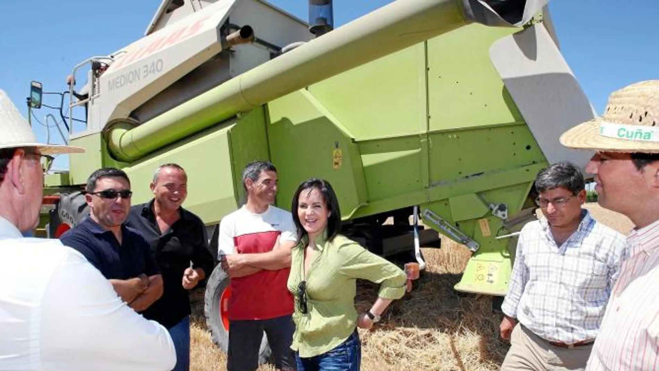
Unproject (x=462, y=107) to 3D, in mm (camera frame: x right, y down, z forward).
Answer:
(1034, -605, 4004)

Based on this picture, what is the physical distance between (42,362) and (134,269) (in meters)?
1.64

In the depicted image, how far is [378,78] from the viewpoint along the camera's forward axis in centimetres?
447

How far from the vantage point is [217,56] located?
5285 mm

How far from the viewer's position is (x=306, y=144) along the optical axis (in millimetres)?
4672

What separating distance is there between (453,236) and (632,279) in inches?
103

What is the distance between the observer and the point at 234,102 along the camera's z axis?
4602mm

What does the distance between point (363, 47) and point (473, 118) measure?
1032mm

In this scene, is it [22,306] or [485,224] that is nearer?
[22,306]

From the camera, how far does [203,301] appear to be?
6242mm

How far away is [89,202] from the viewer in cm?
269

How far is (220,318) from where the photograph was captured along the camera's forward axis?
460 centimetres

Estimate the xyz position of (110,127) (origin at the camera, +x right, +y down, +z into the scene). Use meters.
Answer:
(-2.54, -0.67, 5.95)

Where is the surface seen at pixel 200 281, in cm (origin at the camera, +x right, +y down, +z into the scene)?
(-76, 56, 303)

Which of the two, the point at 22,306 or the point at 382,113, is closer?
the point at 22,306

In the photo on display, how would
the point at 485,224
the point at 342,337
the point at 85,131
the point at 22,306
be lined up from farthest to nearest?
the point at 85,131 > the point at 485,224 > the point at 342,337 > the point at 22,306

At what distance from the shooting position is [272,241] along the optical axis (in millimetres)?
3170

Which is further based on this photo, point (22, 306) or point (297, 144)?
point (297, 144)

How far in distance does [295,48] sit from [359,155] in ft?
3.45

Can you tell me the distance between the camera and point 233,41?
4926 millimetres

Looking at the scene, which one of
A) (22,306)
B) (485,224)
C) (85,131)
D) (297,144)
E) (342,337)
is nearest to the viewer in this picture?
(22,306)

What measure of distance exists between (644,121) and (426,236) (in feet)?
14.8

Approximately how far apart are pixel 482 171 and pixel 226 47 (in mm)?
2714
